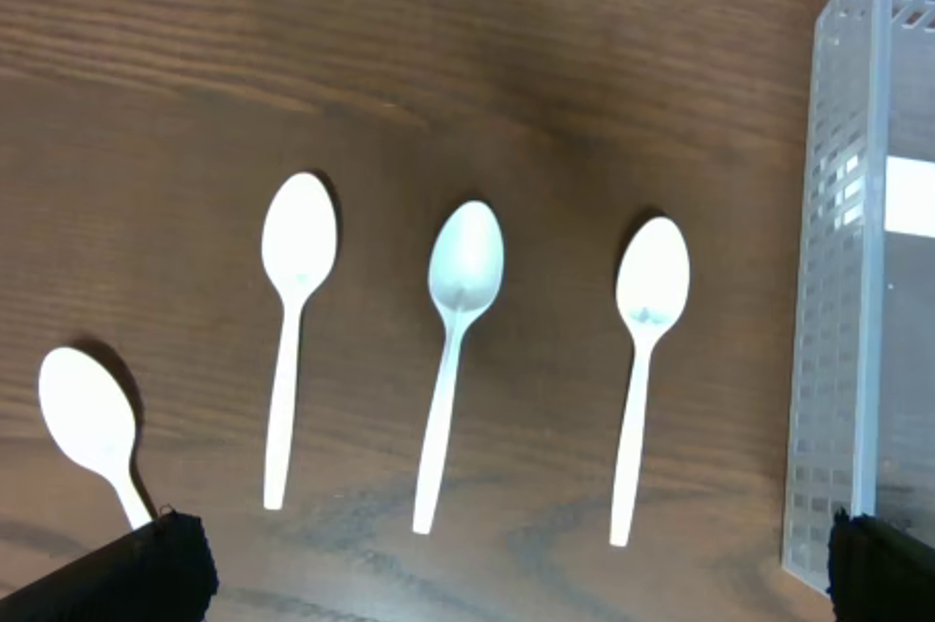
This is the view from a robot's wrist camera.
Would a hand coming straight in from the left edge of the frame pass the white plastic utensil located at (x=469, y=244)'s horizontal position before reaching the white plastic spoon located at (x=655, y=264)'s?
yes

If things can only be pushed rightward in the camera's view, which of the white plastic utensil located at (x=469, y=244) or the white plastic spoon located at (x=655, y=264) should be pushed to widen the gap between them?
the white plastic spoon

